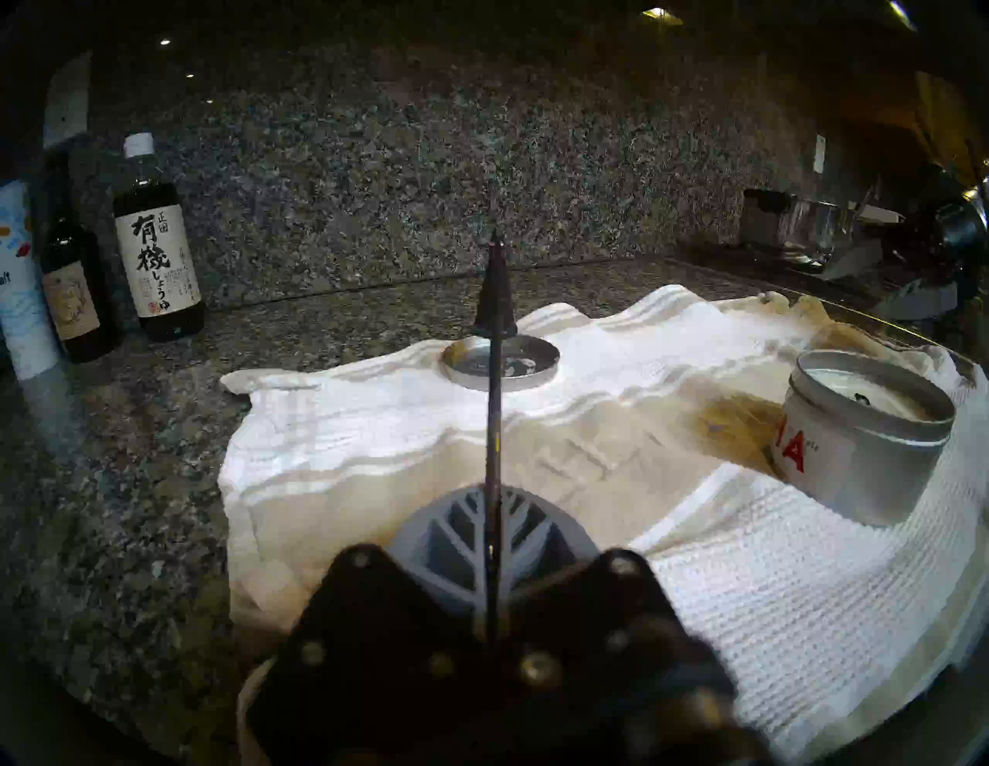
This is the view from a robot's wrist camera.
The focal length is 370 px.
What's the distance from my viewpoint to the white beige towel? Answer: 20.4cm.
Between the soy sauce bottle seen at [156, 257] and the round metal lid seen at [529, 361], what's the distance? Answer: 35.7cm.
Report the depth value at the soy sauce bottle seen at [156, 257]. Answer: 29.8cm.
